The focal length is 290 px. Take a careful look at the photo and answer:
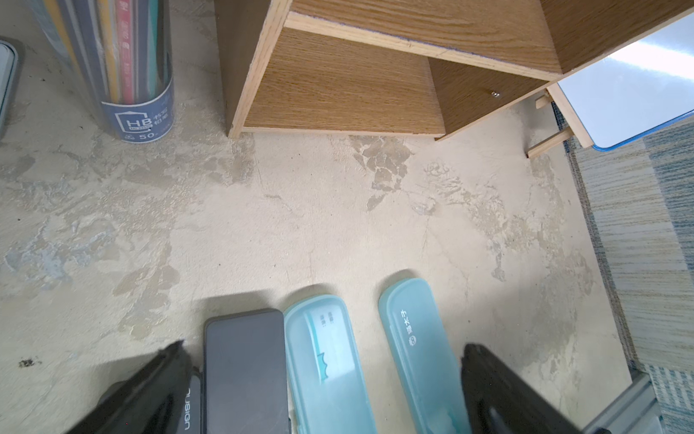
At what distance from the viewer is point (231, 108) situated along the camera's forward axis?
252mm

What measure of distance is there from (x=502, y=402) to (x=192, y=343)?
0.252 m

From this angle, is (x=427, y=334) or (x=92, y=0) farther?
(x=427, y=334)

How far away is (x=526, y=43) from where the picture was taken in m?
0.276

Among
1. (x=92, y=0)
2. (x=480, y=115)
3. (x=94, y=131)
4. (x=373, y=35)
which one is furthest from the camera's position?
(x=480, y=115)

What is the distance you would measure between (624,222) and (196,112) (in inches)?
32.49

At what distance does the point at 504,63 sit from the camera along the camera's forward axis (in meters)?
0.252

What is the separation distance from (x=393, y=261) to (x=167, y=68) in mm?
301

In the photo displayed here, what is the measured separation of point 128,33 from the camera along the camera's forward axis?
137mm

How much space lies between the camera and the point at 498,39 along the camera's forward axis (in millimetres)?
252

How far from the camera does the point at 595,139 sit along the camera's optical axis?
50.5 cm

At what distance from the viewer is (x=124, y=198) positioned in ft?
0.782

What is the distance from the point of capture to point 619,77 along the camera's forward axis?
0.454m

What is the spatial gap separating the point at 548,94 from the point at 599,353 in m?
0.451

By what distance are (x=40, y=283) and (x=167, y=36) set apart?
0.199 m

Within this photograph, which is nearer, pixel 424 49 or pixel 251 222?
pixel 424 49

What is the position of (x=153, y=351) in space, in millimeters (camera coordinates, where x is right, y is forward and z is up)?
(-163, 235, -105)

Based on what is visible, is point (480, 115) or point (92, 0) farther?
point (480, 115)

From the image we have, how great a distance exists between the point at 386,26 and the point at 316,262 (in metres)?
0.222

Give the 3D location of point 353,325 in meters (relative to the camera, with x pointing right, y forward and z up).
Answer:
(0.005, 0.328, -0.113)

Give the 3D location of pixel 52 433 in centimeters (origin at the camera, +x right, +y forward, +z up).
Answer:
(-21.1, 20.0, -14.5)

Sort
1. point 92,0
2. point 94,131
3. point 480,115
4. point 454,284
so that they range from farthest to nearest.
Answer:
1. point 454,284
2. point 480,115
3. point 94,131
4. point 92,0

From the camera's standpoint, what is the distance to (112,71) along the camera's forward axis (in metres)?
0.157
